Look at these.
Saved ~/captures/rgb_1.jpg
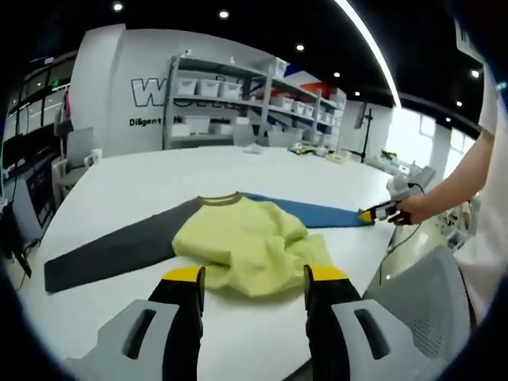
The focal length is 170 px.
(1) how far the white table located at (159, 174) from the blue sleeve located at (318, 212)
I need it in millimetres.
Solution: 592
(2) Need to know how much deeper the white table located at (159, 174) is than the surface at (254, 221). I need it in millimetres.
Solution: 194
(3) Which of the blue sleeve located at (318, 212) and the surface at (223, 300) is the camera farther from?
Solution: blue sleeve located at (318, 212)
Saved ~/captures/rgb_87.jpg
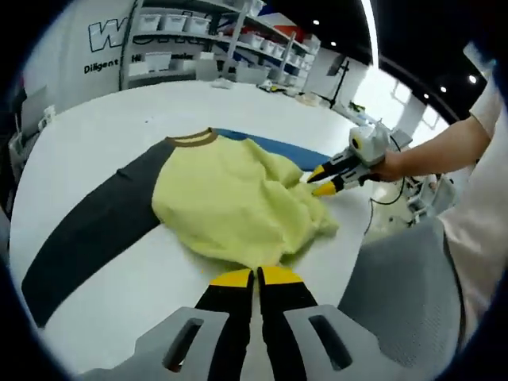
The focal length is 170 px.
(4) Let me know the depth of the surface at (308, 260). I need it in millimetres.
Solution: 224
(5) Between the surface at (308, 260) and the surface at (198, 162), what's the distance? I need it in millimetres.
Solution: 256
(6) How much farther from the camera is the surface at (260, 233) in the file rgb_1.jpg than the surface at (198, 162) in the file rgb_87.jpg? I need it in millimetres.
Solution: 47
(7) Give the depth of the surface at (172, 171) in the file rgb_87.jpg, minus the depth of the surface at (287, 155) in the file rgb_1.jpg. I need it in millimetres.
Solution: -1006
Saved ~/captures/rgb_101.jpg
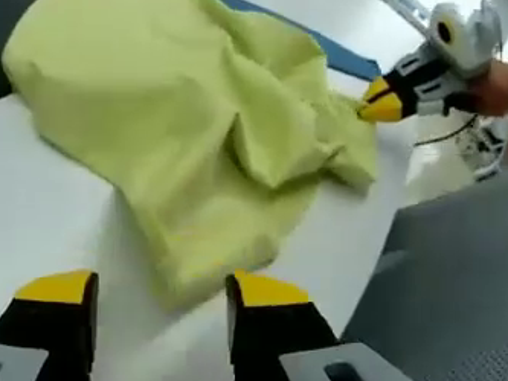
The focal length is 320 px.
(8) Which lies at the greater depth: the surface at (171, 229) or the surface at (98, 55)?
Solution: surface at (98, 55)
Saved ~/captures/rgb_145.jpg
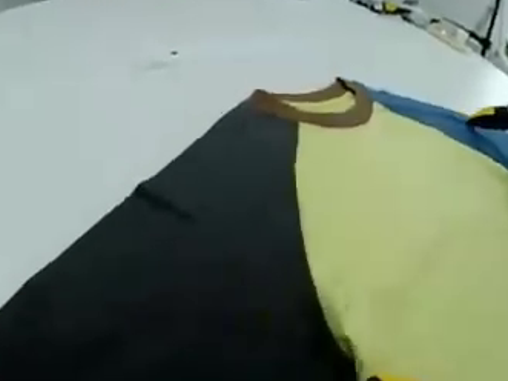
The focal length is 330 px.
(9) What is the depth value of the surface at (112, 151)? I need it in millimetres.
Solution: 194
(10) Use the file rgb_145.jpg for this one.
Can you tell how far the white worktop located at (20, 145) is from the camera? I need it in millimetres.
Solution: 185
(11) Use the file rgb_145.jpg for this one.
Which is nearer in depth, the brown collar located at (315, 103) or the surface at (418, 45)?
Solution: brown collar located at (315, 103)
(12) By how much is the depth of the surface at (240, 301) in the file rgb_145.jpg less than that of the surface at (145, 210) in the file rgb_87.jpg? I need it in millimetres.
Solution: 65
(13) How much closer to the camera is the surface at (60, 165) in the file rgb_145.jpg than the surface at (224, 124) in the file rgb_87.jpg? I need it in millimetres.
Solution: 290
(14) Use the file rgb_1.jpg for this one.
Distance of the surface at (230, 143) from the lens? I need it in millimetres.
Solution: 2575
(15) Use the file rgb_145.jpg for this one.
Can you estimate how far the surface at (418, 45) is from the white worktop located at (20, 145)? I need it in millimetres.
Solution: 914
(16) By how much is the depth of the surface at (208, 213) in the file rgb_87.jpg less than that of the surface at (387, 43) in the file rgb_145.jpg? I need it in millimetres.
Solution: 404
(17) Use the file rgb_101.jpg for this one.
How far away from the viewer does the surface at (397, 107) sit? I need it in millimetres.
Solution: 316
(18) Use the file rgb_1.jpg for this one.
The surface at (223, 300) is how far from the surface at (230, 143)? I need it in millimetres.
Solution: 2562
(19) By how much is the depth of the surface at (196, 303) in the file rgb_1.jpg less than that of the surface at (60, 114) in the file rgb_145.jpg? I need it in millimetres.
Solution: 152
